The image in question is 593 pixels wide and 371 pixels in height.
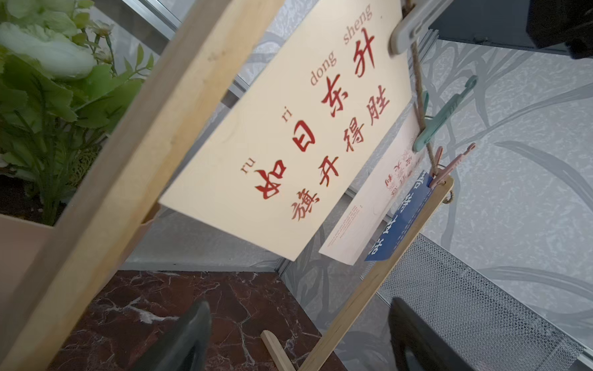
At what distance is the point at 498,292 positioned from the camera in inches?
19.57

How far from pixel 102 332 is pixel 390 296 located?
2.071 feet

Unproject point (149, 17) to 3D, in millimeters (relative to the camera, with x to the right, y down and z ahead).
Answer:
(-190, -204, 289)

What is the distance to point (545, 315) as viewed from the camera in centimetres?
47.3

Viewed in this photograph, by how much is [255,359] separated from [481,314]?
0.511 m

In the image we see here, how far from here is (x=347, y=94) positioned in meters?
0.151

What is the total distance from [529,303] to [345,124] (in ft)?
2.127

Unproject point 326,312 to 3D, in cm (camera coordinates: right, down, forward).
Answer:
(9.6, 38.3, 72.6)

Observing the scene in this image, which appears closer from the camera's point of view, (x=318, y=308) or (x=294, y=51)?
(x=294, y=51)

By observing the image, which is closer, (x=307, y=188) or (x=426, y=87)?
(x=307, y=188)

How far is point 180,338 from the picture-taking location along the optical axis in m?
0.074

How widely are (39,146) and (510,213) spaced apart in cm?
84.2

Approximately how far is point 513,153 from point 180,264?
2.914ft

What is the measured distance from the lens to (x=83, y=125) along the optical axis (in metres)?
0.213

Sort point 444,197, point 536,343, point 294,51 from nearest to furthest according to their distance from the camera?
point 294,51
point 444,197
point 536,343

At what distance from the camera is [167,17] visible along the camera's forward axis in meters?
0.301

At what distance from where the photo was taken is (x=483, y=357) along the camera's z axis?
19.33 inches

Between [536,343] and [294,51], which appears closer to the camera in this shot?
[294,51]

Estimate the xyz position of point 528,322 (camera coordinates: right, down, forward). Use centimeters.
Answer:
(47.9, 26.3, 45.8)

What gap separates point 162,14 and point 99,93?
0.574 ft

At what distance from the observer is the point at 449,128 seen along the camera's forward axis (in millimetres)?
673

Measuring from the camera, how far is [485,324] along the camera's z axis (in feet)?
1.657

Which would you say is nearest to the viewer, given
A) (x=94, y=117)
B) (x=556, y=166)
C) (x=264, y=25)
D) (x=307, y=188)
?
(x=264, y=25)
